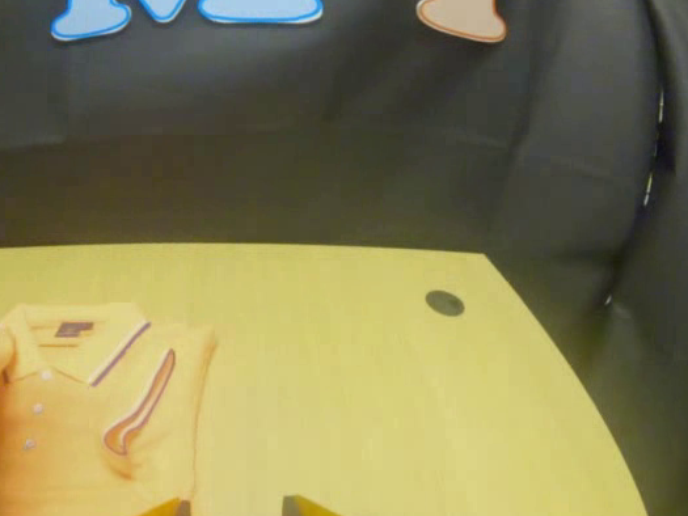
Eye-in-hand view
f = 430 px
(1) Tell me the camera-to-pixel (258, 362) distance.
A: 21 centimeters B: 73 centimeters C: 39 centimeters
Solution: C
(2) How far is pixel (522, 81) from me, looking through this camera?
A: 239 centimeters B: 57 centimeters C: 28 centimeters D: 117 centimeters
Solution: B
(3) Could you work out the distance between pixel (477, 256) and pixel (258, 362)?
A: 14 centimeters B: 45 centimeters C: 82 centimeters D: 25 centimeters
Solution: B
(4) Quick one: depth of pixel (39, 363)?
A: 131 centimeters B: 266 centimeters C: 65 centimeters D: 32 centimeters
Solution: D
